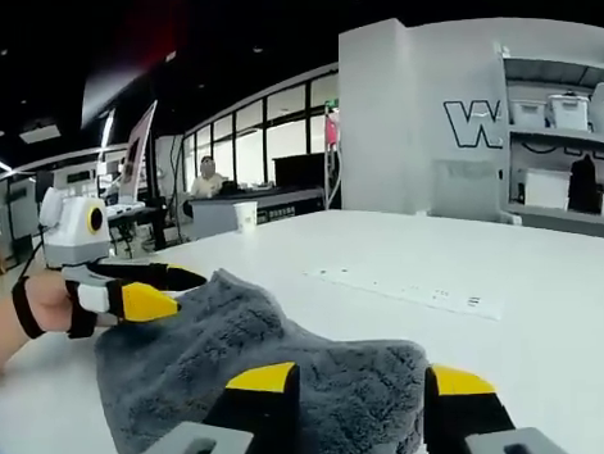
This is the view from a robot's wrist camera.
(1) Does the camera see point x=359, y=208 at a greater distance than point x=222, y=154? Yes or no?
Solution: No.
(2) I'd like the distance from the camera to point x=407, y=187. Report lengths in feet. Roughly is fine.
Solution: About 8 ft.
(3) What's the spatial distance between point x=359, y=208 and point x=172, y=49 (feet)? Roughly is fine.
Solution: About 8 ft.
(4) what's the real distance point x=449, y=26 to point x=344, y=100
Report lengths in feet. Roughly is fine.
Solution: About 5 ft.
